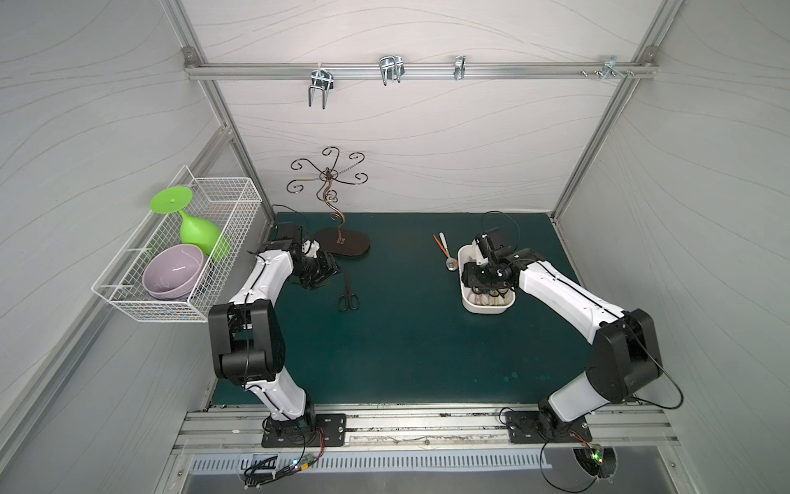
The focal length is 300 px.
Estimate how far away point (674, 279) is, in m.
0.742
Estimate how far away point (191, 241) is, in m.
0.638
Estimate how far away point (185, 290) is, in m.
0.577
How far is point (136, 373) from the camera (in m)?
0.638
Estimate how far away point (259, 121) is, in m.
0.959
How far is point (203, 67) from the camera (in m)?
0.798
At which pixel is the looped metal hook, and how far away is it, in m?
(391, 67), 0.776 m
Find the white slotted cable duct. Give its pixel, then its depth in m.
(271, 462), 0.737 m
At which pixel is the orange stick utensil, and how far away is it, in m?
(438, 242), 1.152 m
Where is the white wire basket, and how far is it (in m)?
(182, 263), 0.645 m
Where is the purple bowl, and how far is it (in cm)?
(170, 272), 62.9 cm
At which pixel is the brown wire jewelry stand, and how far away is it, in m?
(350, 243), 1.144 m
